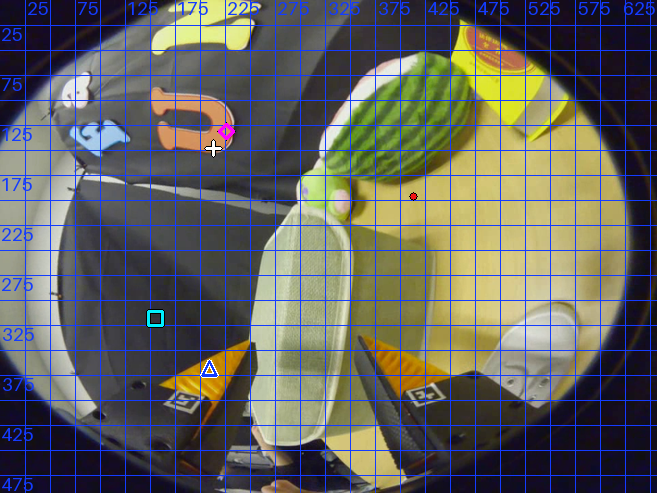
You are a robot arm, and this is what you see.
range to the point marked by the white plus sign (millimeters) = 603
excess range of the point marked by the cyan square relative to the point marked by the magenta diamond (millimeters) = 215
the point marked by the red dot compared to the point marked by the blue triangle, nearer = point marked by the blue triangle
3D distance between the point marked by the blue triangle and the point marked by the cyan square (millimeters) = 1041
